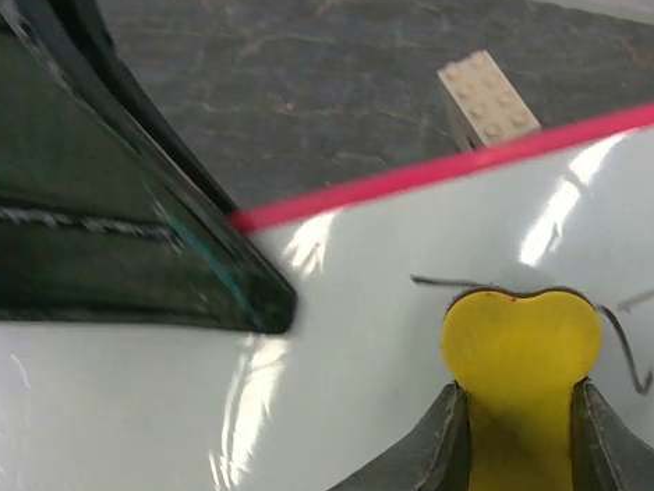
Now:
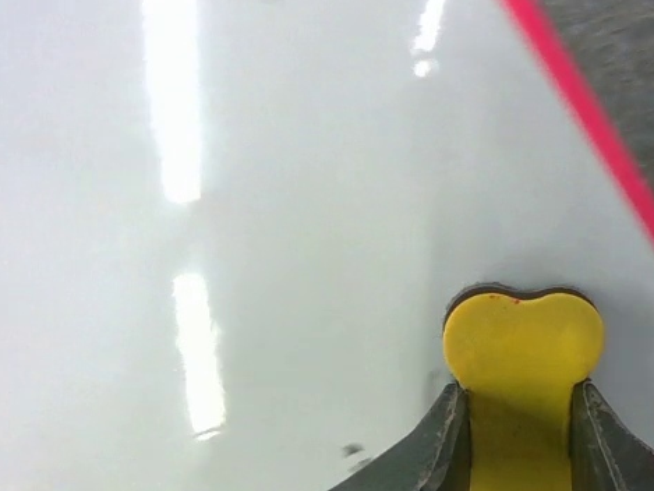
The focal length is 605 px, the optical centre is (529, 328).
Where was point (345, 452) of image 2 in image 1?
out of view
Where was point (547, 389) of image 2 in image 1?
moved
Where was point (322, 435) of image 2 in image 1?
out of view
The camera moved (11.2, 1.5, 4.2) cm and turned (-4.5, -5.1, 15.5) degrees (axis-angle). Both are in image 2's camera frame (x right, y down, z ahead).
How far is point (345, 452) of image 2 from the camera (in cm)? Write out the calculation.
Same point in image 1: out of view, so can't triangulate
Depth ~ 15.7 cm
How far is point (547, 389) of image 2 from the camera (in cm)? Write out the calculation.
Same point in image 1: it moved, so can't triangulate
Depth ~ 14.0 cm
